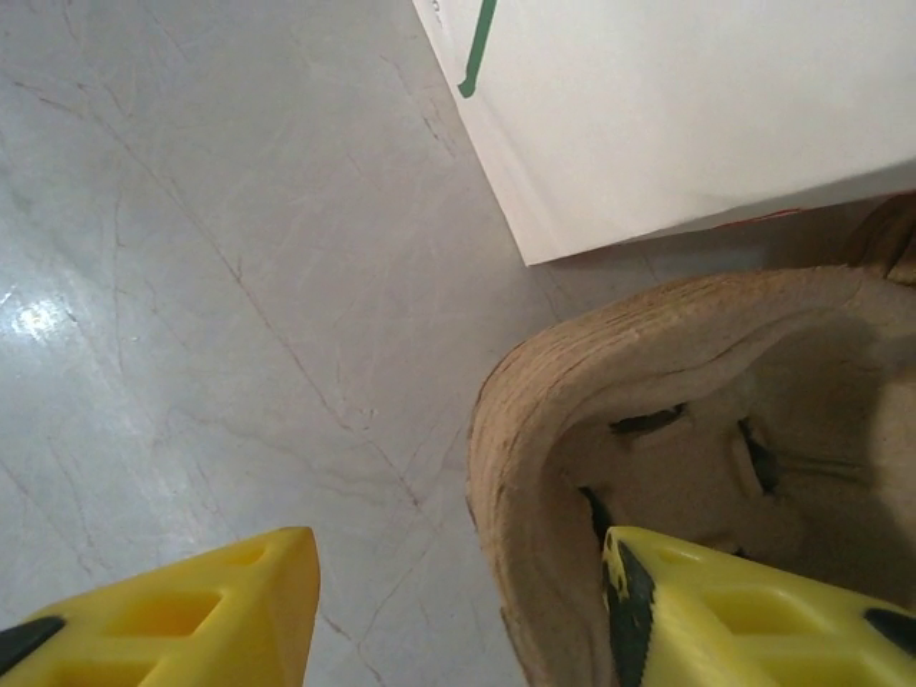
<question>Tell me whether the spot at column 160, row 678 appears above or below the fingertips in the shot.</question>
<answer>Below.</answer>
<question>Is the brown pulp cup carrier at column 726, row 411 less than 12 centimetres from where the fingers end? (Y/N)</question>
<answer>Y.</answer>
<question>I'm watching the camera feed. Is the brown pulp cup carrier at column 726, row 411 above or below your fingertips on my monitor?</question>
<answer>Above.</answer>
